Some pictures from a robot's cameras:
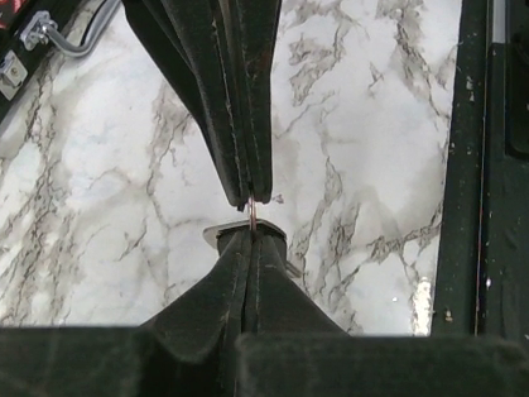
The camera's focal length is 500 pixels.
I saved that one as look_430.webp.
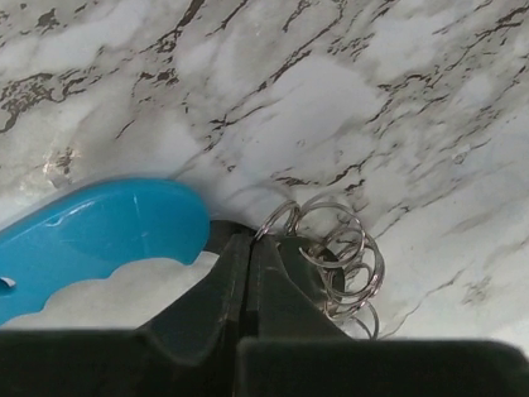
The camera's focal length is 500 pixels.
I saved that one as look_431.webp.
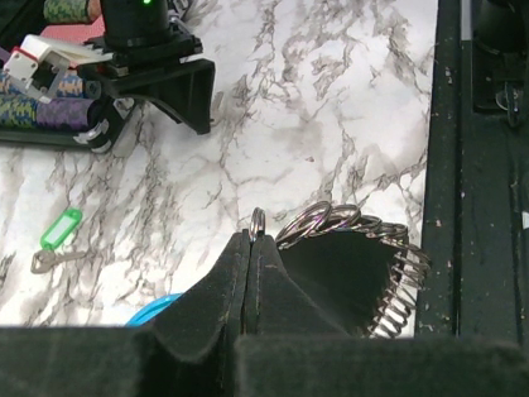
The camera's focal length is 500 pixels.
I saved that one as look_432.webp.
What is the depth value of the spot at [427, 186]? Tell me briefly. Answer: It's about 43.5 cm away.
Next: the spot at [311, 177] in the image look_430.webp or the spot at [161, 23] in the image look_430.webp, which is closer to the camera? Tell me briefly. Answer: Should be the spot at [161, 23] in the image look_430.webp.
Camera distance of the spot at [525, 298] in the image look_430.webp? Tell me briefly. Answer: It's roughly 29.7 cm from the lens.
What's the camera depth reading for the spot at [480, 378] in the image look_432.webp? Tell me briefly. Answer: 3.2 cm from the camera.
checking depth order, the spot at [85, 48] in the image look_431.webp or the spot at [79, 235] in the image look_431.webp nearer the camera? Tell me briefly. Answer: I'd say the spot at [85, 48] in the image look_431.webp.
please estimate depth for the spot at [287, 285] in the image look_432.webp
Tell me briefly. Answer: That's 10.5 cm.
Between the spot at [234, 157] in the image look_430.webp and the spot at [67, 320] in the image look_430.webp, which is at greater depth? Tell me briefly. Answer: The spot at [67, 320] in the image look_430.webp is farther.
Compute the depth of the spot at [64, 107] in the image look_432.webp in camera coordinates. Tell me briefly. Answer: Its depth is about 52.1 cm.
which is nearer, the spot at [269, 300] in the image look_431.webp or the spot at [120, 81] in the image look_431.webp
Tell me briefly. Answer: The spot at [269, 300] in the image look_431.webp, I think.
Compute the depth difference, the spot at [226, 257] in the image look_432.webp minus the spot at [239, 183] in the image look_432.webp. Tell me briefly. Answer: Estimated -35.2 cm.
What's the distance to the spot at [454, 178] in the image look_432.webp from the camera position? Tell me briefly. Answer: Somewhere near 43.6 cm.
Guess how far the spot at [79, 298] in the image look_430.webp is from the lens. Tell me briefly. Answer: About 30.8 cm.
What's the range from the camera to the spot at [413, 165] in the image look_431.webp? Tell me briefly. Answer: Its depth is about 15.8 cm.
